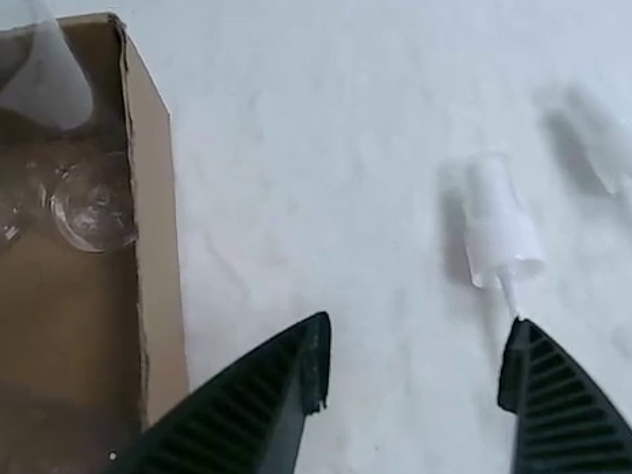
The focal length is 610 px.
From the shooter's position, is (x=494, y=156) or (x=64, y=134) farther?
(x=494, y=156)

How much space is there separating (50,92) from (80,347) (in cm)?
9.2

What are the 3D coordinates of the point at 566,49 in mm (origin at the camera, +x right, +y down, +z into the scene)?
(104, -78, 250)

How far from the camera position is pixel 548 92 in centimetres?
24.2

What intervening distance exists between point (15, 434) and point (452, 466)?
5.50 inches

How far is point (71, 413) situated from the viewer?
8.03 inches

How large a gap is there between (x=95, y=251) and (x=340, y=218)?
0.089 meters

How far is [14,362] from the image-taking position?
0.702 ft

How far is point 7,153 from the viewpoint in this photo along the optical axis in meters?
0.189

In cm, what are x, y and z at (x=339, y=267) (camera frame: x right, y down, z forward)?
(0.8, 1.1, 21.8)

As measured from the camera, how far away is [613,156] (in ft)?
0.707

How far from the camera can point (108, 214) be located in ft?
0.763

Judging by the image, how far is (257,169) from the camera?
239mm

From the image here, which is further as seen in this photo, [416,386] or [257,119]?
[257,119]

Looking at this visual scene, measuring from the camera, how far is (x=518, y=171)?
0.747 feet

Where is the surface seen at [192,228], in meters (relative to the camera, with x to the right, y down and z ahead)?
(-0.045, -0.003, 0.231)

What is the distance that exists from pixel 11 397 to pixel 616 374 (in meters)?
0.199

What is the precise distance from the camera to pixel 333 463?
19.0cm

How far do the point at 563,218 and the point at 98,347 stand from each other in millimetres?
170

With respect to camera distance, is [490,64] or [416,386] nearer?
[416,386]

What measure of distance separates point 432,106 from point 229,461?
0.185 meters
